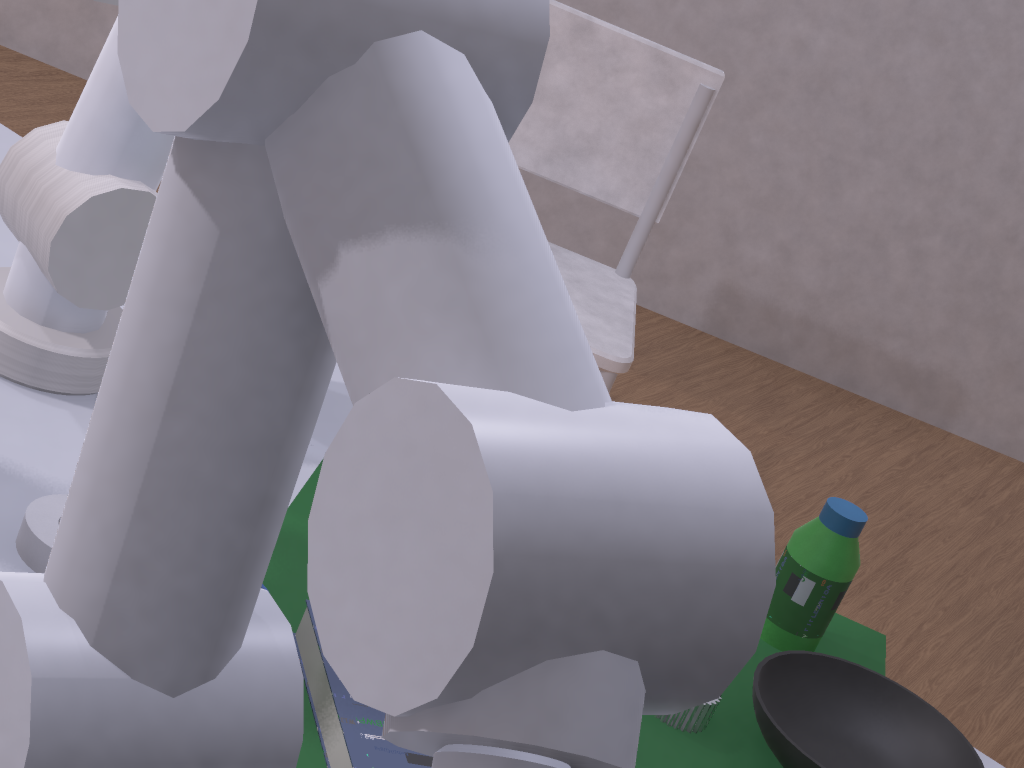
the bottle at pixel (814, 576) depth value (cm) = 137.4
which farther the spot at (254, 656) or the spot at (790, 704) = spot at (790, 704)
nearer item, the spot at (141, 597) vs the spot at (41, 560) = spot at (141, 597)
